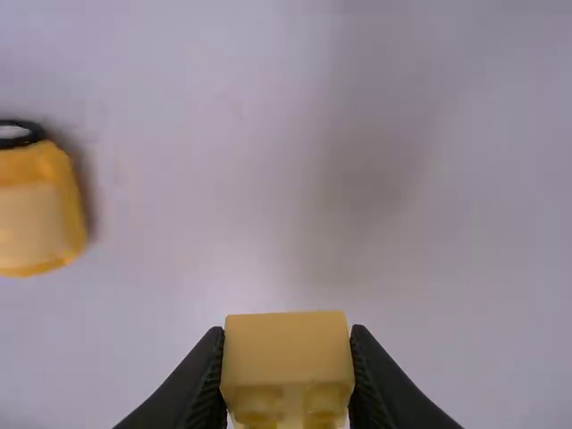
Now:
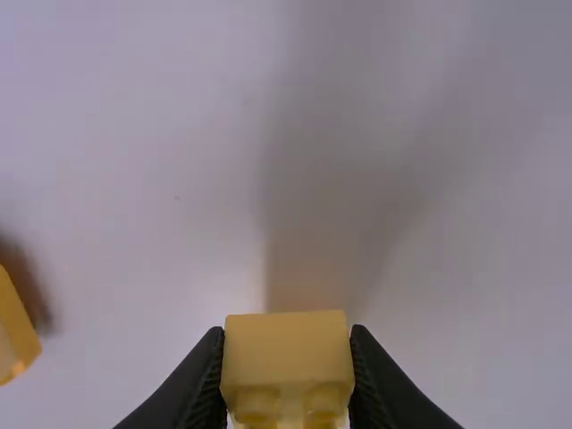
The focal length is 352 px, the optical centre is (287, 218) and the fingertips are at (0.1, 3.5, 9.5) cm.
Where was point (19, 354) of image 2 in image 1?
[70, 241]
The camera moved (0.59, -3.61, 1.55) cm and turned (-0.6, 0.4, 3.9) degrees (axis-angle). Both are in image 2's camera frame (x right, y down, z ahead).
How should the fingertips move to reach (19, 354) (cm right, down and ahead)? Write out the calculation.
Same point in image 1: (70, 241)
Lens distortion: small
Corrected for the turn = (70, 241) rotated by (0.6, -0.4, -3.9) degrees = (69, 252)
Parallax in y = 252 - 354 = -102 px
Pixels from centre = 252 - 218 = 34 px
Depth = (focal length * move down - pixels from centre * move ahead) / parallax = (352 * (-3.61) - 34 * 1.55) / (-102) = (-1270.72 - 52.7) / (-102) = -1323.42 / (-102) = 13.0 cm
Right of the camera: about -10.1 cm
Down from the camera: about 5.0 cm
From the fingertips = (right, down, depth) - fingertips = (-10.1, 5.0, 13.0) - (0.1, 3.5, 9.5) = (-10.2, 1.5, 3.5) cm
Is that point where the fingertips would close? no
